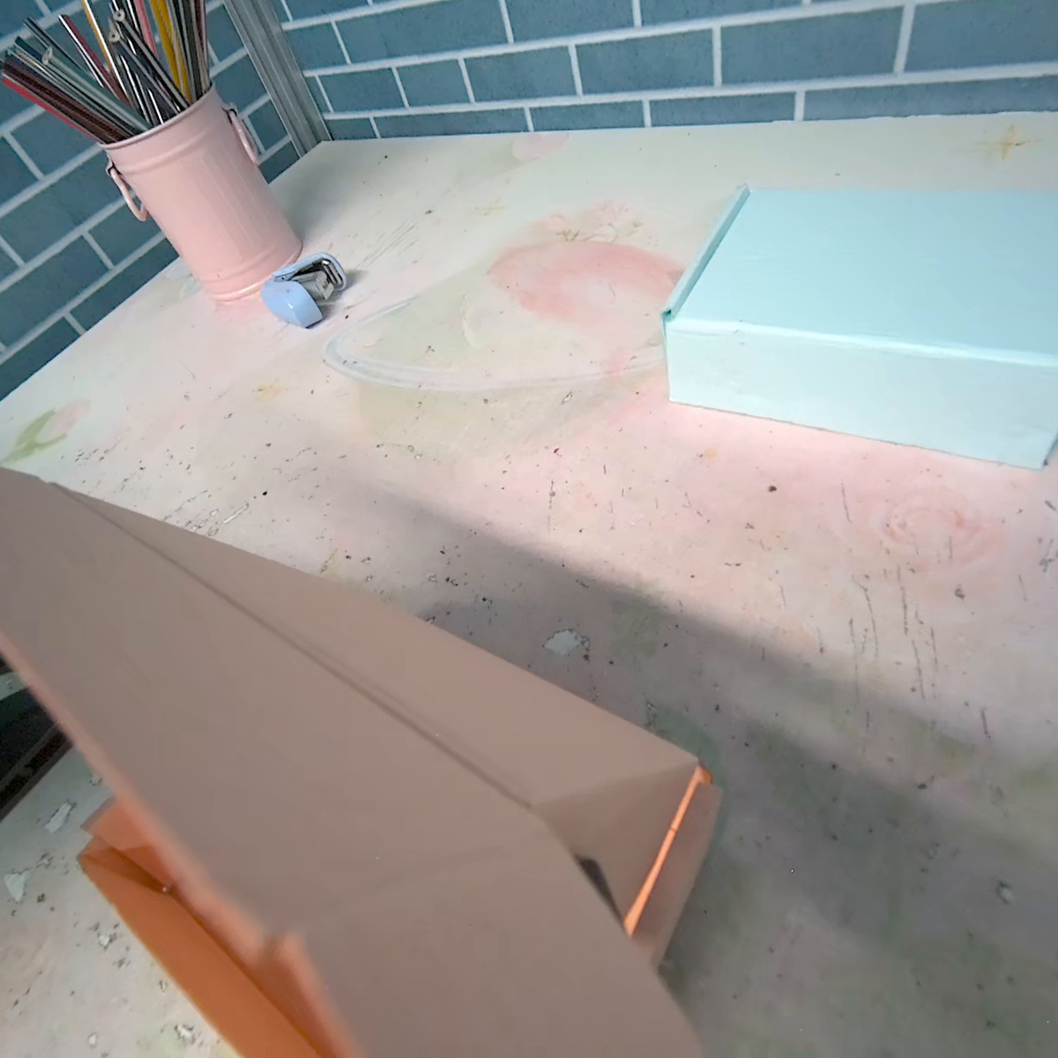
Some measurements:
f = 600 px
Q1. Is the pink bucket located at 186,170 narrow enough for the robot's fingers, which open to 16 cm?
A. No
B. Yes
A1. B.

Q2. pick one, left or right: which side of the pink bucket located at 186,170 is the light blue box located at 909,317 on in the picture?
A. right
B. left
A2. A.

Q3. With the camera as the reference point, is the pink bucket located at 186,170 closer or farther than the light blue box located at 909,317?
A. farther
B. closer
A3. A.

